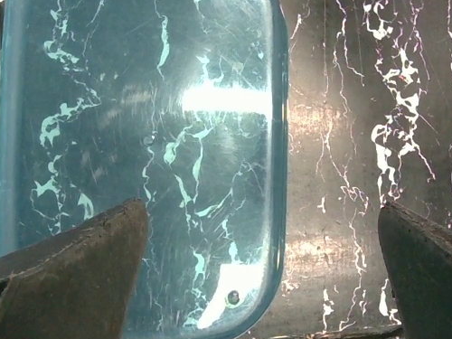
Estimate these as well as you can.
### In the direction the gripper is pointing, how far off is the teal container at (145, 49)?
The axial distance from the jaws to the teal container at (145, 49) is 23.2 cm.

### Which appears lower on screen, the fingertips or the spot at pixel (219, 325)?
The spot at pixel (219, 325) is lower in the image.

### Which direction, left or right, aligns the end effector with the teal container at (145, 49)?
Compared with the jaws, the teal container at (145, 49) is off to the left.

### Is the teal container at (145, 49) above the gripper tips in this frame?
Yes.

